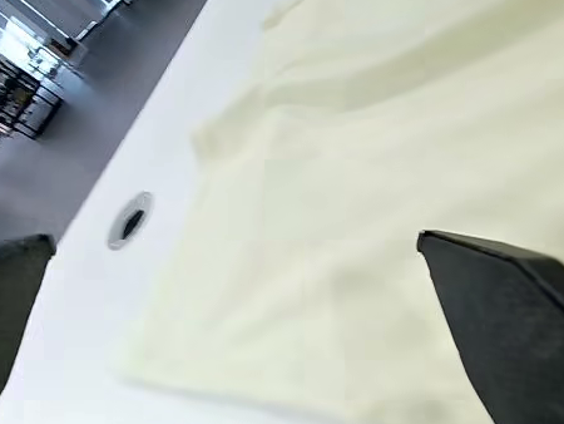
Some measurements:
Relative to the spot at pixel column 251, row 269, the spot at pixel column 194, row 220 is further back by 9 cm.
Checking the spot at pixel column 433, row 414 against the spot at pixel column 339, row 405, the farther from the camera turns out to be the spot at pixel column 339, row 405.
A straight line from the spot at pixel column 475, row 242 to the spot at pixel column 542, row 202 would be 8 cm long.
